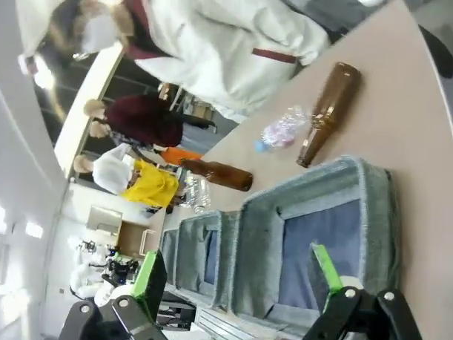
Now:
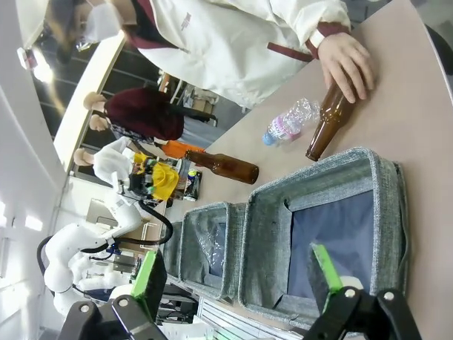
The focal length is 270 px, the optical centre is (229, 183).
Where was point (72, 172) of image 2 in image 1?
[72, 179]
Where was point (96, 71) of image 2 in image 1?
[96, 78]
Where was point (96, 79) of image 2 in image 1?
[97, 85]
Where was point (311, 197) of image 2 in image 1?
[302, 205]
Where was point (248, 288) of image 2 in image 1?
[240, 297]
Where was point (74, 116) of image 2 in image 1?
[74, 123]
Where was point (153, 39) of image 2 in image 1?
[149, 49]
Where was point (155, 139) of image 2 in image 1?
[154, 145]
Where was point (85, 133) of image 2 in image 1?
[86, 140]
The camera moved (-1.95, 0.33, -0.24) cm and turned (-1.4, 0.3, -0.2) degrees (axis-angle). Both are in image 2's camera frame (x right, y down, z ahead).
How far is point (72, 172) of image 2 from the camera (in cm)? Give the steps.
In image 1: (72, 179)
Lens distortion: too large to triangulate
Estimated depth ≈ 551.9 cm
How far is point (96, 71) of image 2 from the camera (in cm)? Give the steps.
In image 1: (96, 78)
Lens distortion: too large to triangulate
Estimated depth ≈ 464.6 cm
